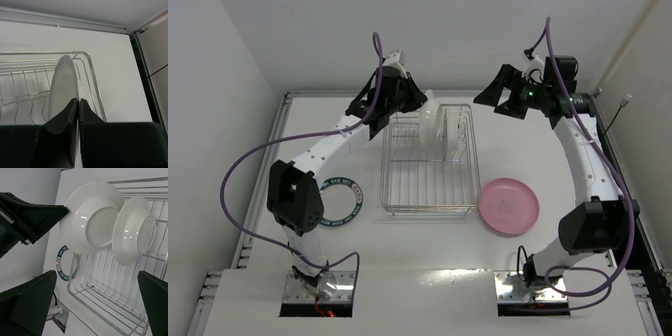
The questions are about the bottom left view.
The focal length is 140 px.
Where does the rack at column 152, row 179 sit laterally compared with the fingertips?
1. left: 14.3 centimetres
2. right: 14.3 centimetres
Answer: 2
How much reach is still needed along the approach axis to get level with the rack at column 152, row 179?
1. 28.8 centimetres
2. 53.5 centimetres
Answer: 1
